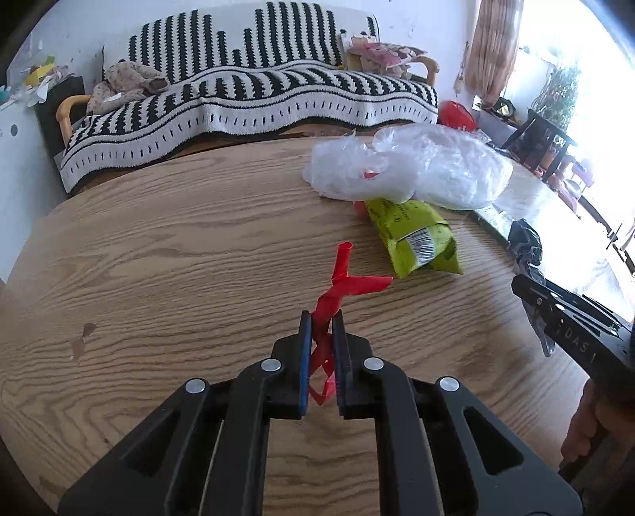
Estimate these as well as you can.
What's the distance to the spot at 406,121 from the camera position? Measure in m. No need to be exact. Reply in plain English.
The spot at 406,121 lies at roughly 0.93 m from the camera.
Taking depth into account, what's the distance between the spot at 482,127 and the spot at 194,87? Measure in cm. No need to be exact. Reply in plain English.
From the spot at 482,127 to the spot at 194,87 it is 277 cm.
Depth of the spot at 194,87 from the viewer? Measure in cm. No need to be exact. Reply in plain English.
The spot at 194,87 appears at a camera distance of 61 cm.
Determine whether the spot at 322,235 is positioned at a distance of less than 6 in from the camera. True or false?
false
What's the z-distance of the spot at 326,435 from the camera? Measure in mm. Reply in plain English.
Looking through the camera, the spot at 326,435 is about 115 mm away.
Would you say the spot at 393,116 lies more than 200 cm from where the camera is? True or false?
false
